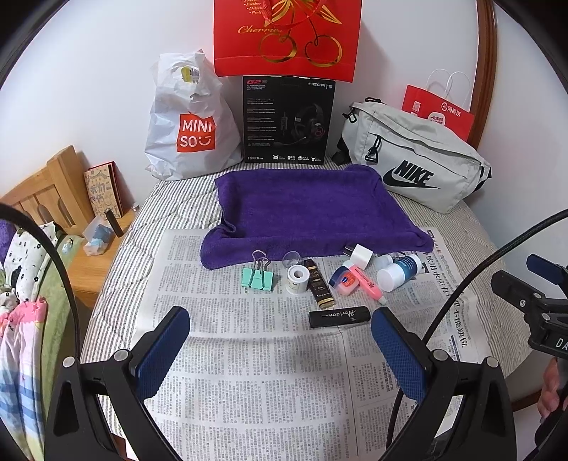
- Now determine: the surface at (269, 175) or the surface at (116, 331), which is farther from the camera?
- The surface at (269, 175).
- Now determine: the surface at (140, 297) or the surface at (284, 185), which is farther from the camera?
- The surface at (284, 185).
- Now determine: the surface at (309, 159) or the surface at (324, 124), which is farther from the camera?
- The surface at (309, 159).
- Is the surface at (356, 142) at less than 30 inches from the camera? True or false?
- True.
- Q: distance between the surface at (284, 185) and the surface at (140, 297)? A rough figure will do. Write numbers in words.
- Fourteen inches.
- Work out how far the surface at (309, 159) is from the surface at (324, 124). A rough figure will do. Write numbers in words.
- Four inches.
